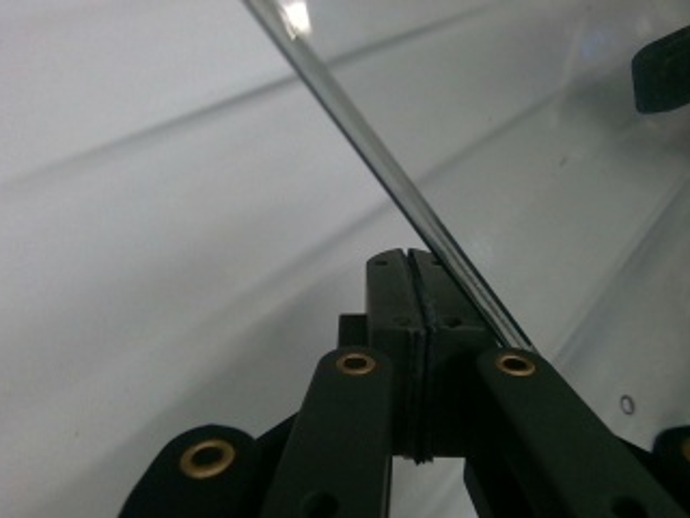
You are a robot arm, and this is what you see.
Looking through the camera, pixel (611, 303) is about 6 in away.
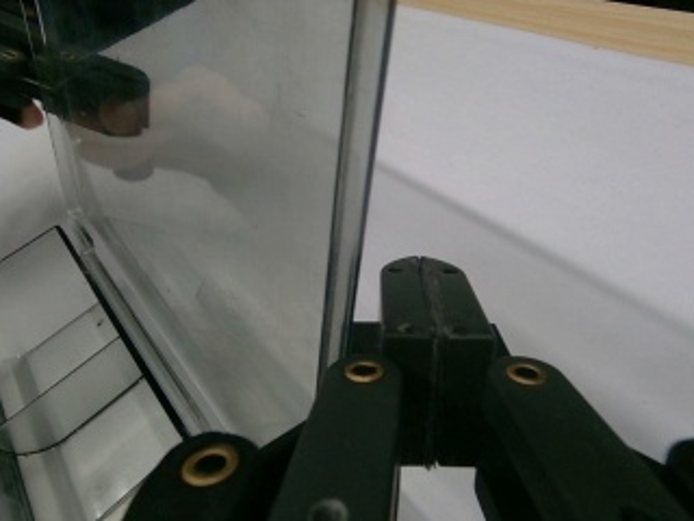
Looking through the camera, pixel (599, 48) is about 11 in away.
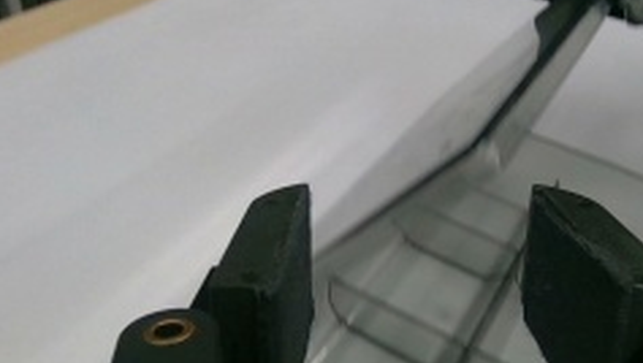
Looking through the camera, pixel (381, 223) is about 10 in away.
